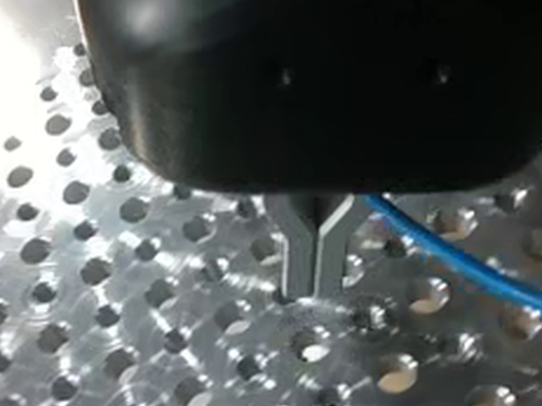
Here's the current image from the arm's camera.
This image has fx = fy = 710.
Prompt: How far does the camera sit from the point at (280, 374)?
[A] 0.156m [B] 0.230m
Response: A

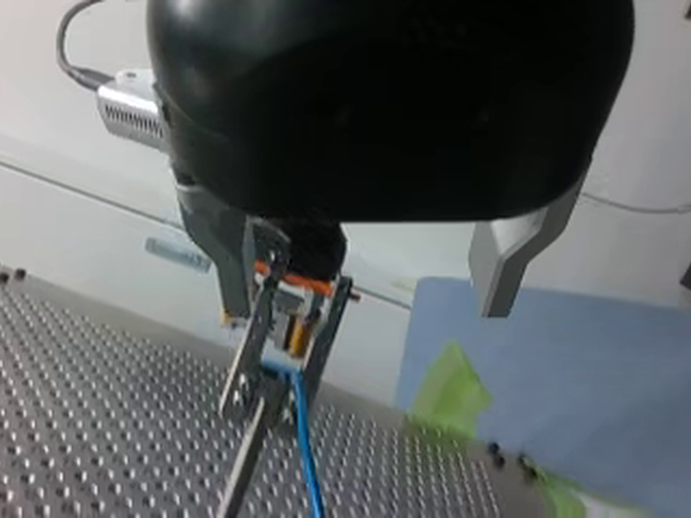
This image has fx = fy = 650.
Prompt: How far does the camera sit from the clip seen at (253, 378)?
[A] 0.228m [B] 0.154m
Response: A

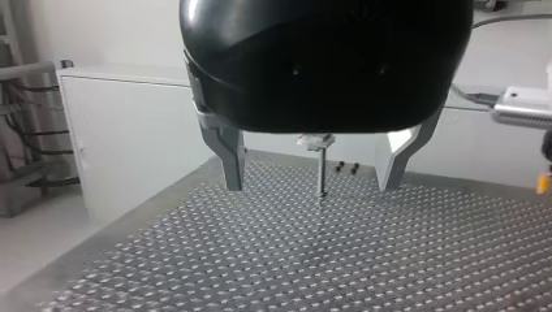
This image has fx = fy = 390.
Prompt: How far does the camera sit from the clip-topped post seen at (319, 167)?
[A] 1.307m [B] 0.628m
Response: B

